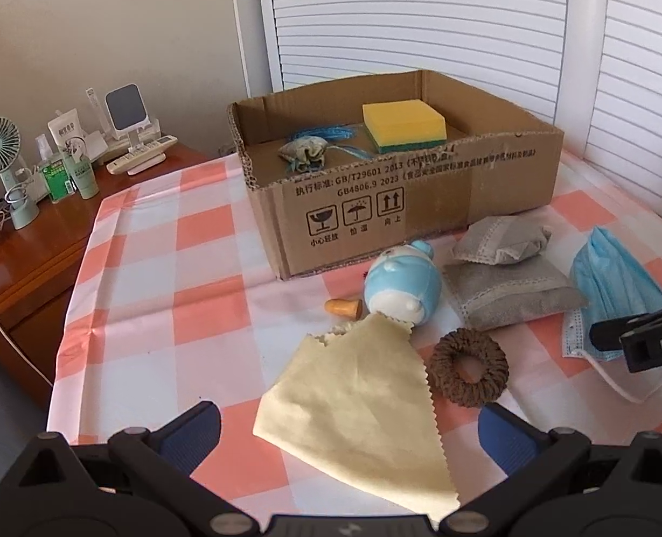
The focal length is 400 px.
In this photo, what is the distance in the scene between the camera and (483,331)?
22.8 centimetres

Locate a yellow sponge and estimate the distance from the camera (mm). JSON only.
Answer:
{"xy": [404, 126], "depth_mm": 363}

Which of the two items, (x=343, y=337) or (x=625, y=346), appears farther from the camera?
(x=343, y=337)

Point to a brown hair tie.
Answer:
(468, 368)

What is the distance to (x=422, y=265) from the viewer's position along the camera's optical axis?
0.219m

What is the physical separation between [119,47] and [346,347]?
0.873 metres

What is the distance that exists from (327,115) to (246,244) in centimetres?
22.0

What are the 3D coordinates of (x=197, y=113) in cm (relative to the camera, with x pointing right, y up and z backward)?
(-33.0, 39.1, -91.3)

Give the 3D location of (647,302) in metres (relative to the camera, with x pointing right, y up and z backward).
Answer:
(0.192, -0.015, -0.188)

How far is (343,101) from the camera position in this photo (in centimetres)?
45.1

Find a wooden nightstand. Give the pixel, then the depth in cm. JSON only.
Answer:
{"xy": [31, 251], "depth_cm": 48.4}

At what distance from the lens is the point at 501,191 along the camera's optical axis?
0.946 feet

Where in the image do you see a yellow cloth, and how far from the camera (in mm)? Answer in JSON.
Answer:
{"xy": [362, 412], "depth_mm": 185}

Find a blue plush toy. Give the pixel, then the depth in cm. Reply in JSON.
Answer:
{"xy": [403, 289], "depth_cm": 21.2}

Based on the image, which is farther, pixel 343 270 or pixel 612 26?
pixel 612 26

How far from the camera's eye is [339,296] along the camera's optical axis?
0.266 m

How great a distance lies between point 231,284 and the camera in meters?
0.286

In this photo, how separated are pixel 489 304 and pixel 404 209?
3.48 inches

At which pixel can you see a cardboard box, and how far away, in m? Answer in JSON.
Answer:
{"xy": [408, 203], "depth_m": 0.269}

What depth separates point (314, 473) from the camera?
175 millimetres

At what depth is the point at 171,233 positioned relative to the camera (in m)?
0.351

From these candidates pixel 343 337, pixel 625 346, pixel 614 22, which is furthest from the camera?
pixel 614 22

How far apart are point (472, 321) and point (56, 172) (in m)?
0.688
